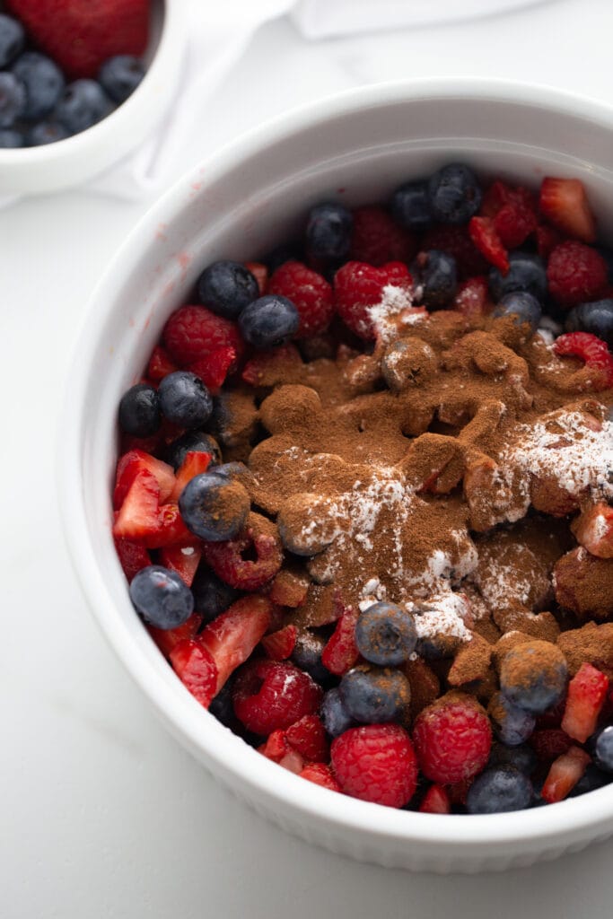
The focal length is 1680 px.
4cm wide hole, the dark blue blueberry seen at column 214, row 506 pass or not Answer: yes
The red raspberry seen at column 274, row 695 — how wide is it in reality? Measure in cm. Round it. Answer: 2
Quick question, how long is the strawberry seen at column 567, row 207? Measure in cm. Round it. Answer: 2
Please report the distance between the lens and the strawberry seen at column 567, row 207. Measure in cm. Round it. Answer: 43
